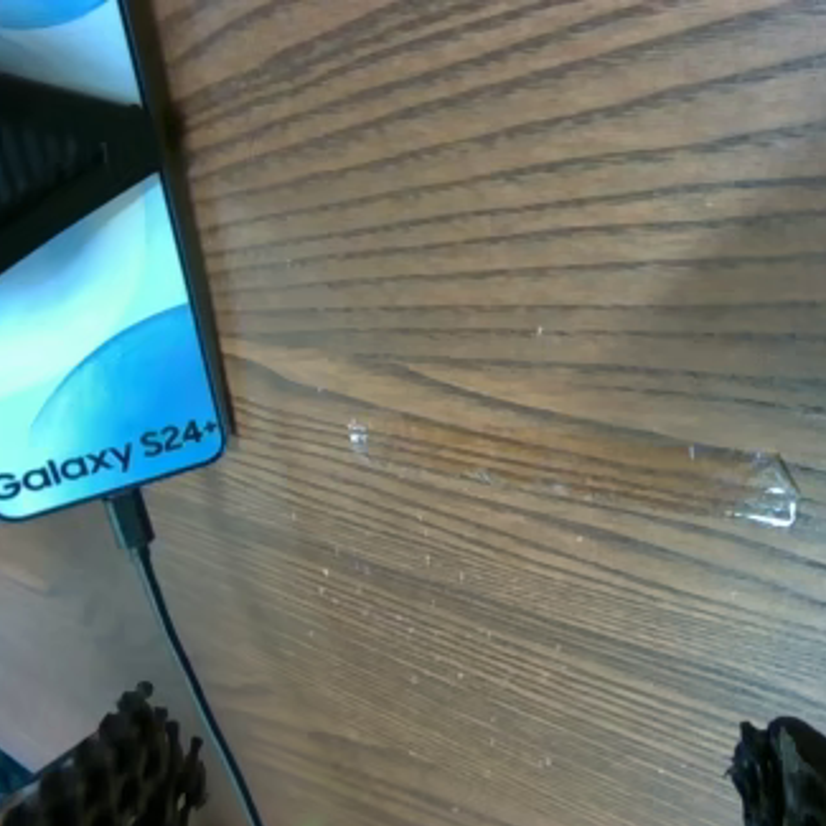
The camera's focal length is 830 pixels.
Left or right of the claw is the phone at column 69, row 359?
Going by the photo, left.
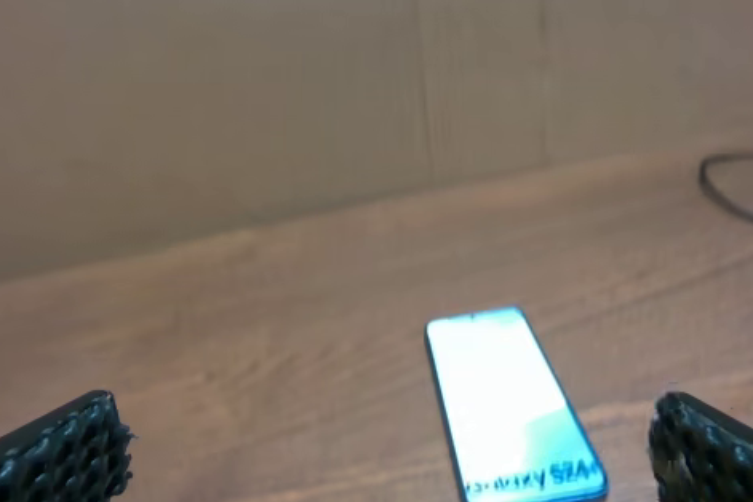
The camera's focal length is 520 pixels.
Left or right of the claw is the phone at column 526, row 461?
Going by the photo, right.
